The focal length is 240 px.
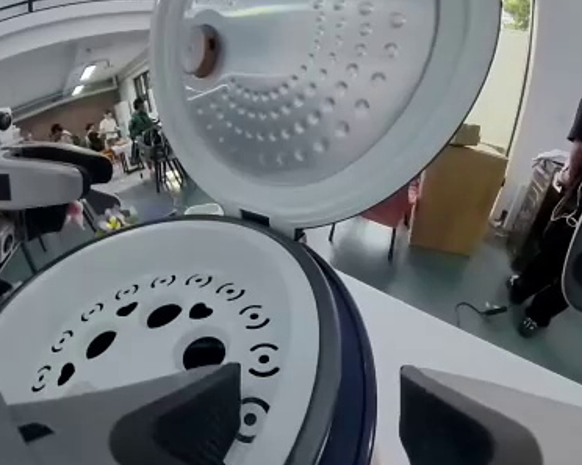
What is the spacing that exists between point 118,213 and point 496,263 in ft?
7.24

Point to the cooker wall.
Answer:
(343,409)

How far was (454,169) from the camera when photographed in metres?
1.30

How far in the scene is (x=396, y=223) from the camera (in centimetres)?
151.4

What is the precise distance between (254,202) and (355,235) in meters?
1.80

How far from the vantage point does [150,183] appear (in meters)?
3.61

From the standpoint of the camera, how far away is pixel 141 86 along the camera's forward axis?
534.1 cm

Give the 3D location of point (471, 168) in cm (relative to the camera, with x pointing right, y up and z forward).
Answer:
(113.5, 43.4, 124.1)

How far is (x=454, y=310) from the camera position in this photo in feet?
3.81

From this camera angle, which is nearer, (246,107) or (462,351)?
(246,107)

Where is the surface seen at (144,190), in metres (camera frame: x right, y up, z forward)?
(-2.261, 0.671, 3.423)

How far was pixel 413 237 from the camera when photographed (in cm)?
167.0

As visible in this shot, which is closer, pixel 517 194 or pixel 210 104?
pixel 210 104

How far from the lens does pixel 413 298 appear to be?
4.216 feet

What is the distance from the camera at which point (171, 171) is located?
3705 mm

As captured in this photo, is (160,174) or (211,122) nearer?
(211,122)

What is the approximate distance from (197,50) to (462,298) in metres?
1.67

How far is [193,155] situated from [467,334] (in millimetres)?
447
